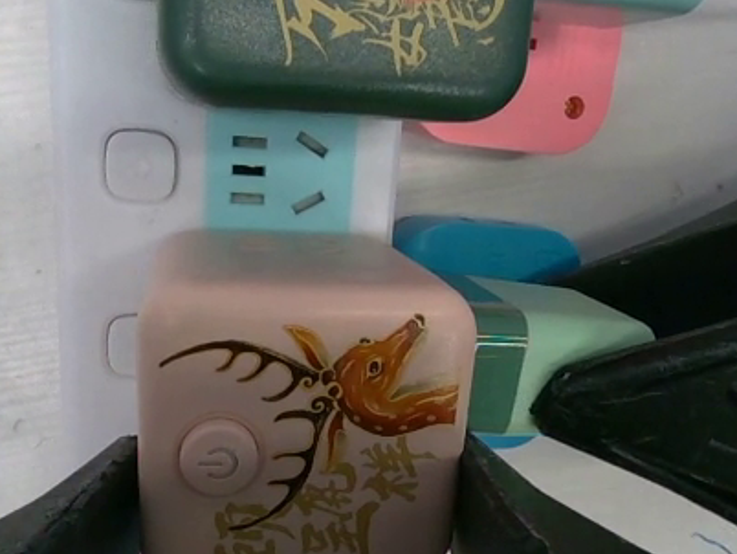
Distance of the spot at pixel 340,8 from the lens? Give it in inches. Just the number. 4.1
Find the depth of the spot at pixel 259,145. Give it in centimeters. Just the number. 15.7
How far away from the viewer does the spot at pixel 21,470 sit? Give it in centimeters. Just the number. 19.1
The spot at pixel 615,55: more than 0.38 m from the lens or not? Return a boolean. False
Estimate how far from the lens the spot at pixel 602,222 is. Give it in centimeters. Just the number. 21.9
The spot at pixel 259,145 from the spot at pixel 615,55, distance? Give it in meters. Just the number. 0.095
